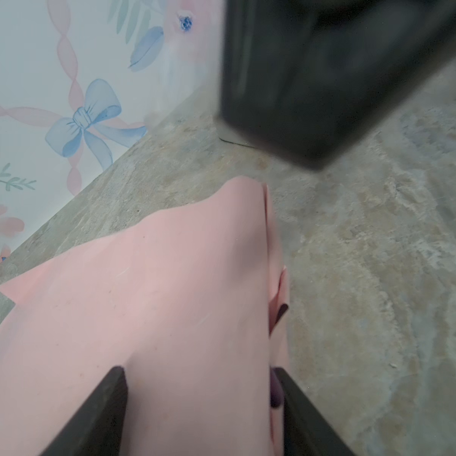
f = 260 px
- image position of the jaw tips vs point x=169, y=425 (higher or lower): higher
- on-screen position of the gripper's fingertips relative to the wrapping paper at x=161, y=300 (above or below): below
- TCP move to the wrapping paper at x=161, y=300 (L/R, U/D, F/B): left by 2 centimetres / up by 2 centimetres / forward by 2 centimetres
